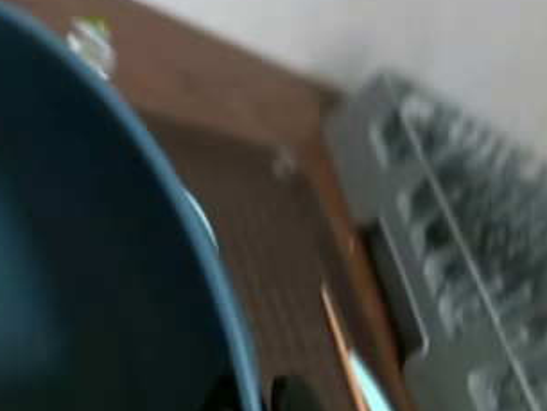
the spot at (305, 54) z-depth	73.1 cm
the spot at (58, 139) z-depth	13.8 cm
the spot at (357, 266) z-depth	58.1 cm
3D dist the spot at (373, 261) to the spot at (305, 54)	28.5 cm
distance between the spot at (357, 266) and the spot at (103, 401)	46.2 cm
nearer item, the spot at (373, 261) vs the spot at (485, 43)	the spot at (373, 261)
